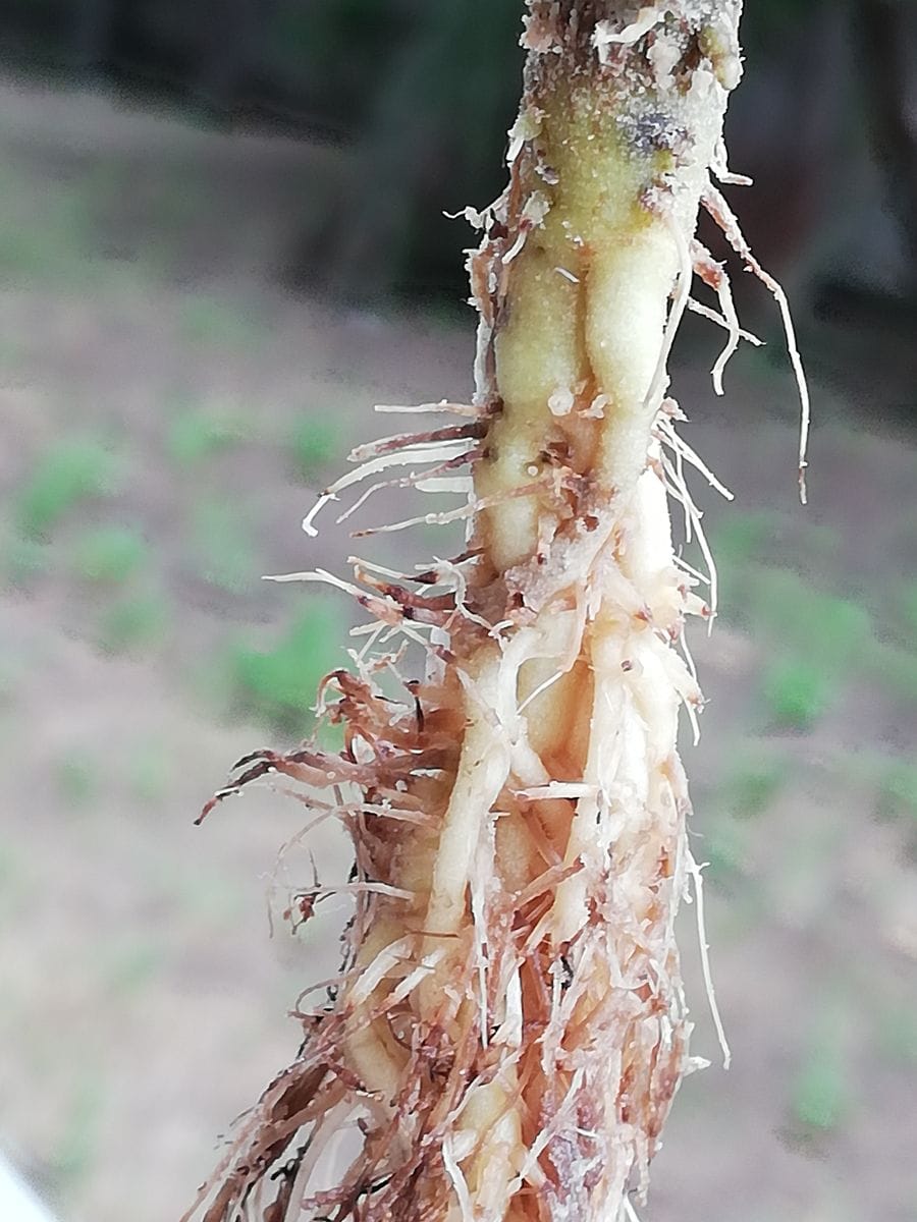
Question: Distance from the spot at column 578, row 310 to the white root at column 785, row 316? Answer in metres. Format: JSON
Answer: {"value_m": 0.017}

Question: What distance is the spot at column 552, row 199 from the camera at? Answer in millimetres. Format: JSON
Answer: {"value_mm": 161}

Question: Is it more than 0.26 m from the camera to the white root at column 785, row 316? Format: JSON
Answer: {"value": false}

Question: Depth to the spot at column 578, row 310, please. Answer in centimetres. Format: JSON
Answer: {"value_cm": 16.2}

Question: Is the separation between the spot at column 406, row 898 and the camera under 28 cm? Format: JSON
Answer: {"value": true}

